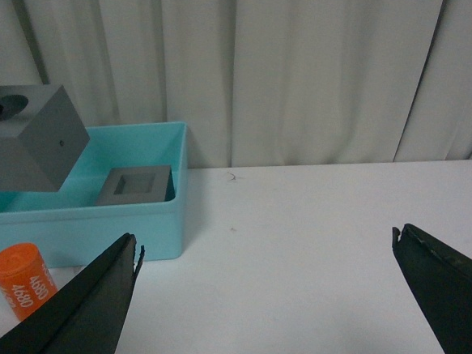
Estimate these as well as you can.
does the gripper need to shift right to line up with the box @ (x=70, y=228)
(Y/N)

N

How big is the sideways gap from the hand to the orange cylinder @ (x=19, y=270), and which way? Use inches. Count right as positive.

-8.4

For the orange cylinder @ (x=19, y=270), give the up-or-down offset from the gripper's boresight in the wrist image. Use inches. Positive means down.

7.1

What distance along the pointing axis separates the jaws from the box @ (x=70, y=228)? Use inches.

8.4

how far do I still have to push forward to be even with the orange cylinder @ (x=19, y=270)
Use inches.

5.6

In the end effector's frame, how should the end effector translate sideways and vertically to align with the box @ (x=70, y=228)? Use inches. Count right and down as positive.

[-7.7, 7.4]

